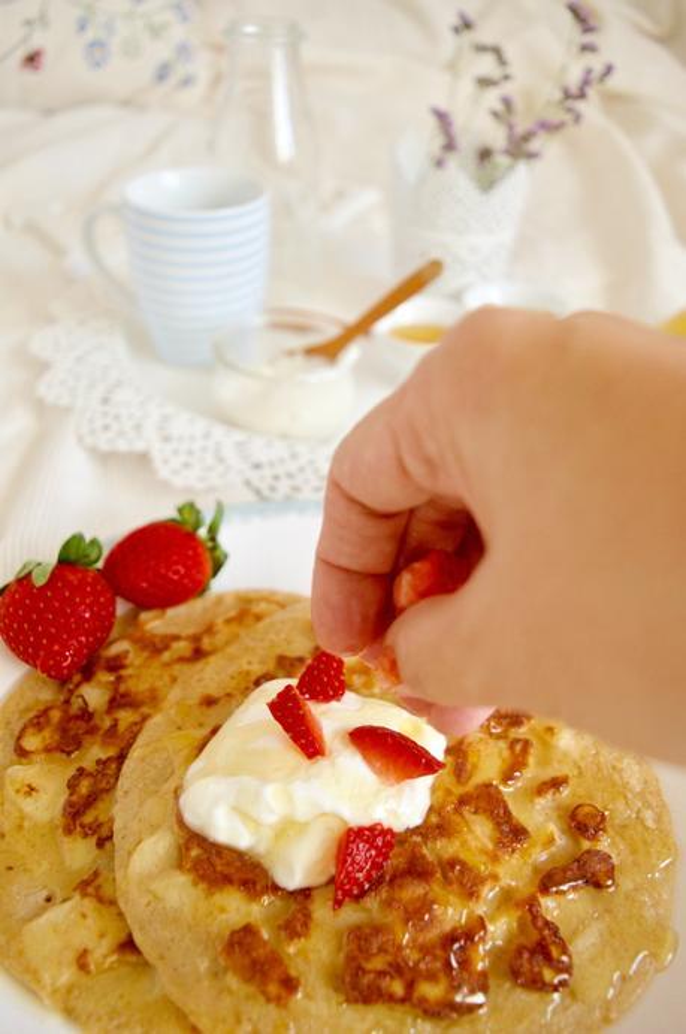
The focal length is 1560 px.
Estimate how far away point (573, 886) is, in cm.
52.9
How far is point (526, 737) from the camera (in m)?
0.566
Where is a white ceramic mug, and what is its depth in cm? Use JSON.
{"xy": [190, 254], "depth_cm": 76.8}
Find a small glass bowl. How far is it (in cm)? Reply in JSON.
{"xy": [283, 375], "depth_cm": 72.8}
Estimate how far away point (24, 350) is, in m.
0.789
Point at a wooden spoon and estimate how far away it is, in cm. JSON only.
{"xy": [377, 311], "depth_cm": 78.1}
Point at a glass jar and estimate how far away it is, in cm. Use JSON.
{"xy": [272, 129], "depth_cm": 86.8}
